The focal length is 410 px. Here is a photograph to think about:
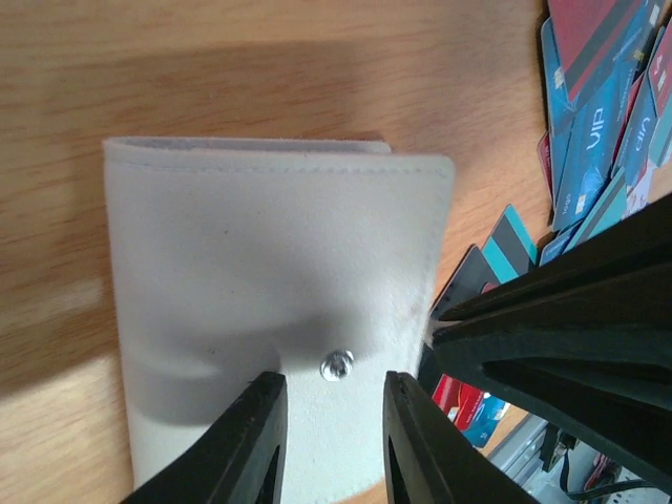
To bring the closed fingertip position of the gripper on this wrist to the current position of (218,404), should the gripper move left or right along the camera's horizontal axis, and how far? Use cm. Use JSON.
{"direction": "left", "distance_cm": 2.8}

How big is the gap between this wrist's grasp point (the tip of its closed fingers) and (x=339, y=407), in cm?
2.0

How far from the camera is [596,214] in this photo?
256 mm

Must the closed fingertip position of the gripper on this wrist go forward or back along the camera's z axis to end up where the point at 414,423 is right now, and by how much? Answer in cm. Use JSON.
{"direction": "back", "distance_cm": 2.5}

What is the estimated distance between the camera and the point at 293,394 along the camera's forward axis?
0.342ft

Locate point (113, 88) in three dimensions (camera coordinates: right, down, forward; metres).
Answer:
(-0.042, -0.031, 0.078)

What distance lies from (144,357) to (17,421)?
0.030 meters

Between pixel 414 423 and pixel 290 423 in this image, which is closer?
pixel 414 423

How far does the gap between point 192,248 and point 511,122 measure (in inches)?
5.68

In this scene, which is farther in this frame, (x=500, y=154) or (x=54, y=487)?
(x=500, y=154)

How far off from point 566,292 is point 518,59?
10.3 cm

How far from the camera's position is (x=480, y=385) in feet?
0.405

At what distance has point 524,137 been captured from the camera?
0.592ft

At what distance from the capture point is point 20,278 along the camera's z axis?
79 mm

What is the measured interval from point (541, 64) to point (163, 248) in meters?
0.168

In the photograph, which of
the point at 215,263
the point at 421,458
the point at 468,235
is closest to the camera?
the point at 421,458

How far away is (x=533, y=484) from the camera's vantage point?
405 millimetres

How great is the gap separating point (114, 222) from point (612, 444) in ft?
0.415

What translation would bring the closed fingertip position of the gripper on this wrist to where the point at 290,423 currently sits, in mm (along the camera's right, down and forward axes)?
(-12, 12, 11)

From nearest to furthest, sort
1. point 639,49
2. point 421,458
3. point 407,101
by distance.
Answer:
1. point 421,458
2. point 407,101
3. point 639,49

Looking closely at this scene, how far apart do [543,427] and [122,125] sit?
42.1 cm

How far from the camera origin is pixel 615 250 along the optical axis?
0.098 meters

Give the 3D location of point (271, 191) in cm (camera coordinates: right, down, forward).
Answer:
(-1.3, -1.2, 8.7)

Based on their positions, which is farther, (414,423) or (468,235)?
(468,235)

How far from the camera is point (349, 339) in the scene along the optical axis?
4.24 inches

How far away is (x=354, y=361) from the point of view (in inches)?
4.35

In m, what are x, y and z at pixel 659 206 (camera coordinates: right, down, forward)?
(0.079, -0.010, 0.099)
